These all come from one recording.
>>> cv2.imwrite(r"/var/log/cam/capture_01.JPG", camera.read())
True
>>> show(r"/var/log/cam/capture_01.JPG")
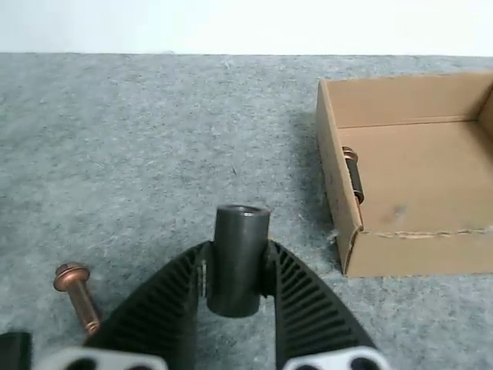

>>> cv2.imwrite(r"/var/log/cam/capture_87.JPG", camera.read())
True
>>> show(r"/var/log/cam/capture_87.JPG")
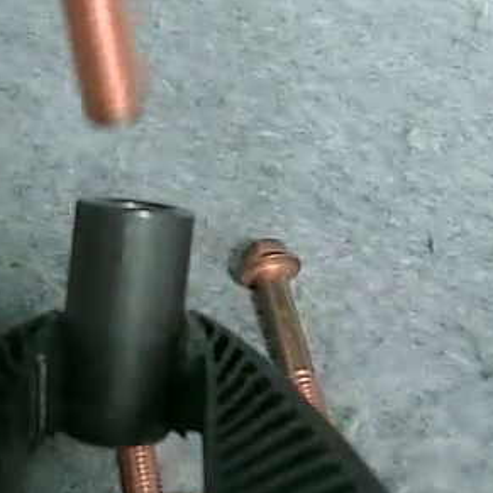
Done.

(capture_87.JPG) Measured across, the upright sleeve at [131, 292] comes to two centimetres.
